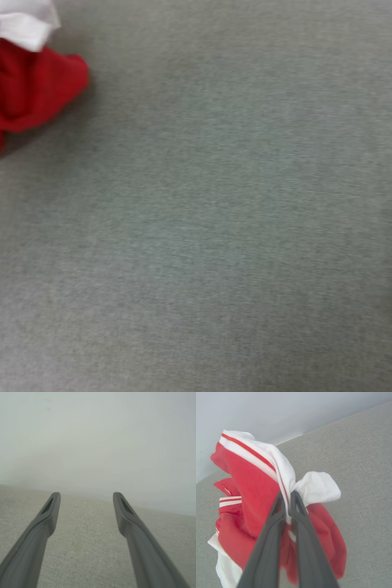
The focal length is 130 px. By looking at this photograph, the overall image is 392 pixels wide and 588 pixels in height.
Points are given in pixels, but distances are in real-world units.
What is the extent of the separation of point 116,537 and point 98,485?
1.102 ft

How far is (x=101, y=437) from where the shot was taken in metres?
0.48

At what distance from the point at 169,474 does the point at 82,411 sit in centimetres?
37.9

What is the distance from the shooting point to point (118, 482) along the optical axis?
53.4 cm

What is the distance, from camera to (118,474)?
0.52 meters

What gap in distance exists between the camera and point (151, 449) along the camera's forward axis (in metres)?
0.46

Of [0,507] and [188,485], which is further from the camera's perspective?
[188,485]

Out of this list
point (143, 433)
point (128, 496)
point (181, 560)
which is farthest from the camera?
point (128, 496)

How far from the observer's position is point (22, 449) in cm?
57.6

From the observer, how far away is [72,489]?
1.956 feet

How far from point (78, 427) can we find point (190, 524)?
1.489ft

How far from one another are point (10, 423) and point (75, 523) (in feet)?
1.86

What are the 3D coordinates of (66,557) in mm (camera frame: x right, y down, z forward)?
(-47, 102, 196)

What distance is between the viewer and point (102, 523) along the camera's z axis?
27.7cm

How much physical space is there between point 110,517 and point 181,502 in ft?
1.14

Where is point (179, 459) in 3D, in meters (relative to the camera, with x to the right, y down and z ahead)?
(0.268, -0.100, 0.456)

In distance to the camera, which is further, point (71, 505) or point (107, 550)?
point (71, 505)

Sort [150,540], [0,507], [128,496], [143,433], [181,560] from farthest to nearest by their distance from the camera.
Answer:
[128,496], [143,433], [0,507], [181,560], [150,540]

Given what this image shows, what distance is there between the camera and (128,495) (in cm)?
54.6

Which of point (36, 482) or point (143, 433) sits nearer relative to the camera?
point (143, 433)

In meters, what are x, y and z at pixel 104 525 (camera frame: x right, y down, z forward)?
(0.012, 0.072, 0.269)

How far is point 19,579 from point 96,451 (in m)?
0.49

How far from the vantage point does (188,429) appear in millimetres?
418
